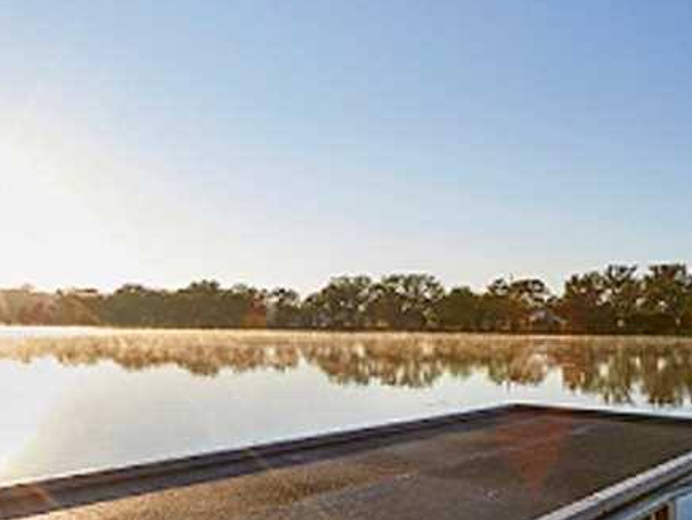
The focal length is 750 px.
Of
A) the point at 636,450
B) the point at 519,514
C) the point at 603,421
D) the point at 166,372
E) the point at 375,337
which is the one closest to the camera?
the point at 519,514

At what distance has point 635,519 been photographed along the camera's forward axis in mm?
2989

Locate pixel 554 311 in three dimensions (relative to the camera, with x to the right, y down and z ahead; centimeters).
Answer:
(1609, 414, 5726)

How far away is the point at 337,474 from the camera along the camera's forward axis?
3801 millimetres

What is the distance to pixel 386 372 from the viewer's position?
22.9 m

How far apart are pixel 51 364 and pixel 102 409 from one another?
13.4 meters

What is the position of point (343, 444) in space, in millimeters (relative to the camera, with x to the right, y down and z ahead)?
(-13, 1198, 4732)

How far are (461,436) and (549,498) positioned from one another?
1.94m

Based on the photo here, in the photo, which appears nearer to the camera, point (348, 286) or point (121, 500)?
point (121, 500)

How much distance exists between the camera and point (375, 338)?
4890cm

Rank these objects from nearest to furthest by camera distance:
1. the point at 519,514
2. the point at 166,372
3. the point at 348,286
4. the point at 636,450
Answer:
the point at 519,514, the point at 636,450, the point at 166,372, the point at 348,286

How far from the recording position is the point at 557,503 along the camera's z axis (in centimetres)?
304

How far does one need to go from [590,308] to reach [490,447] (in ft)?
170

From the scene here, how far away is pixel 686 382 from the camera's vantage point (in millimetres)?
18938

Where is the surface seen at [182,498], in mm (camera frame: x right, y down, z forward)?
(-738, 1084, 3305)

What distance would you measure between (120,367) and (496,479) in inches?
854

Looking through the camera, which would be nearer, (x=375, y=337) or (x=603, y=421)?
(x=603, y=421)

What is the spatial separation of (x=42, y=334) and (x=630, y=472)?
189 ft

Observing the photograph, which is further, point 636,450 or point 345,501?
point 636,450

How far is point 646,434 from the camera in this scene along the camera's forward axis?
16.2 feet

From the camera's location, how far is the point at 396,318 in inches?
2380

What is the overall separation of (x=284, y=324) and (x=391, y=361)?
38.3m

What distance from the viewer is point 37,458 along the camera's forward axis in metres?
8.75
